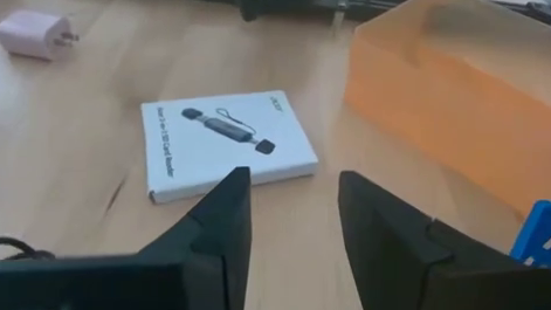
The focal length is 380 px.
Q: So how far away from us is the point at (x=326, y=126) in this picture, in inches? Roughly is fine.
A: 13 inches
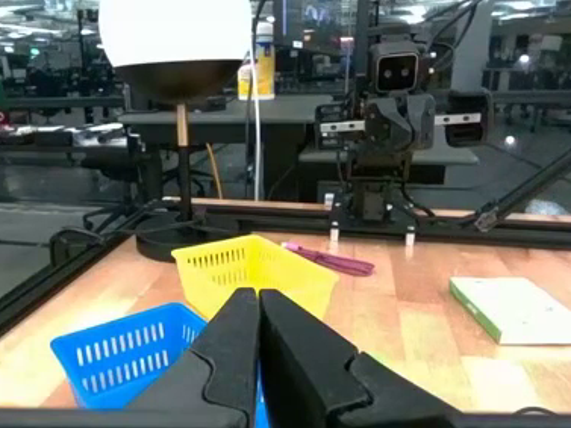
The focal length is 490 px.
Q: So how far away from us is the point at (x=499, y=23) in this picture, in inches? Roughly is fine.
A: 138 inches
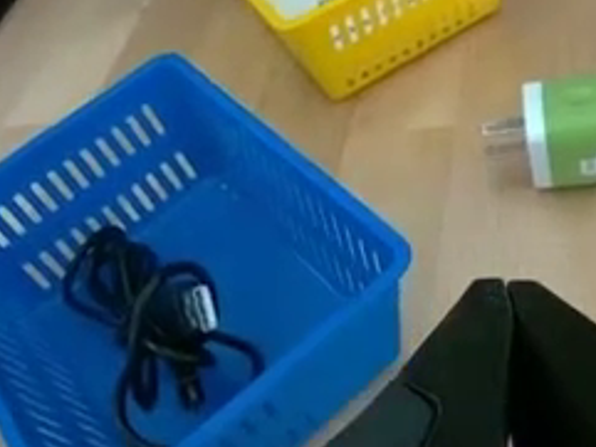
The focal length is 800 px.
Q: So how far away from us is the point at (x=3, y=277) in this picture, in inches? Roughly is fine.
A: 12 inches
